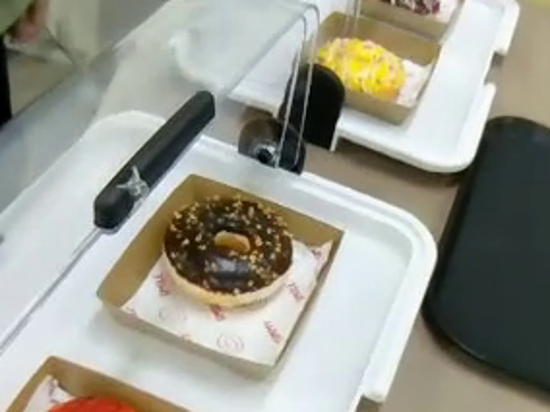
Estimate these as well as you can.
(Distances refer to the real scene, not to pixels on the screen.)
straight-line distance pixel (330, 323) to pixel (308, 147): 212 mm.
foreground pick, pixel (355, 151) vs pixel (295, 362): Pixel (295, 362).
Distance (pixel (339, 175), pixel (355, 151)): 41 mm.
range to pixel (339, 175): 632 mm.
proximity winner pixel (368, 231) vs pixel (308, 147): Pixel (368, 231).
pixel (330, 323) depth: 495 mm.
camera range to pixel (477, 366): 491 mm.
